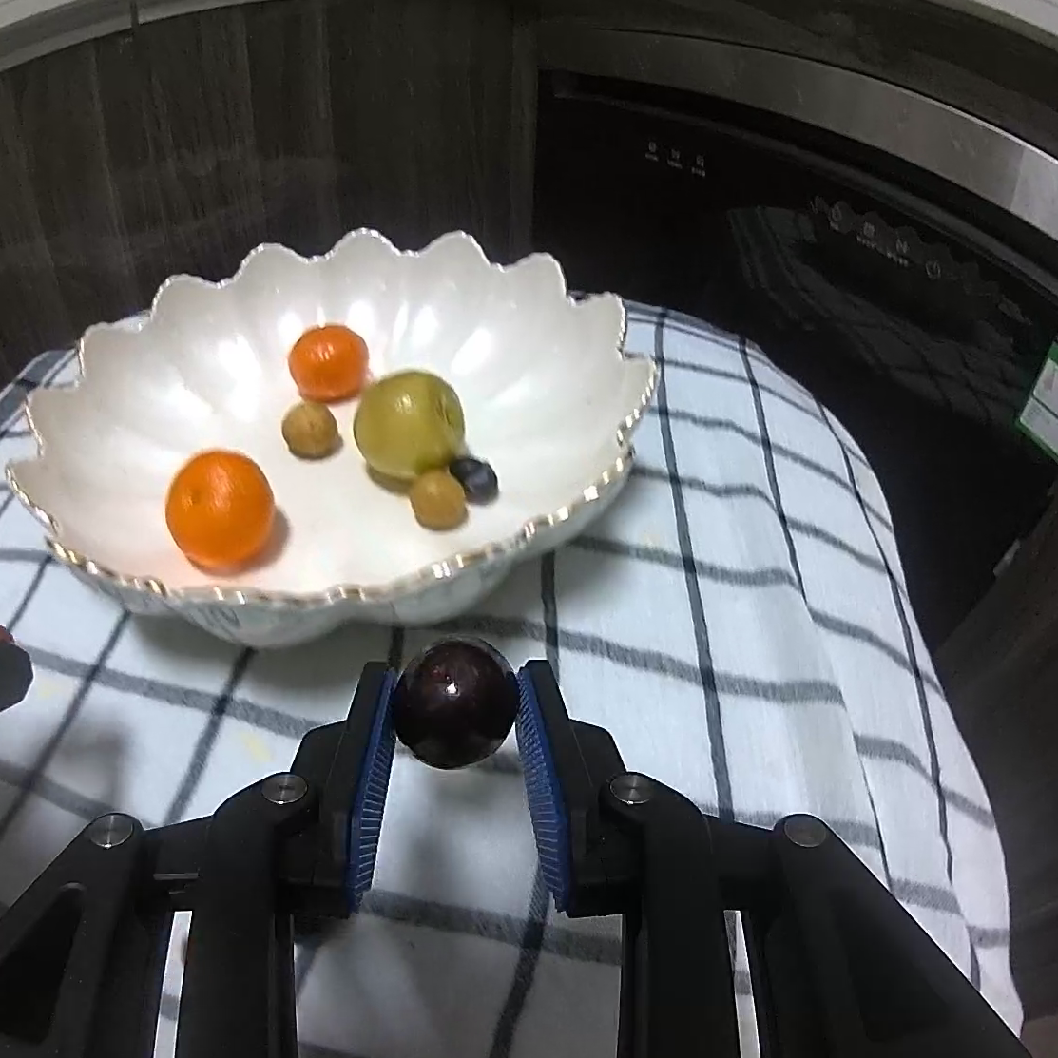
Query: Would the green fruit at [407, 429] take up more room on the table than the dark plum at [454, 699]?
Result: yes
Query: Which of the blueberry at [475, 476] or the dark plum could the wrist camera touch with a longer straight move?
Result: the blueberry
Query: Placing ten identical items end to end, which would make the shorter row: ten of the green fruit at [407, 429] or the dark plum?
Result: the dark plum
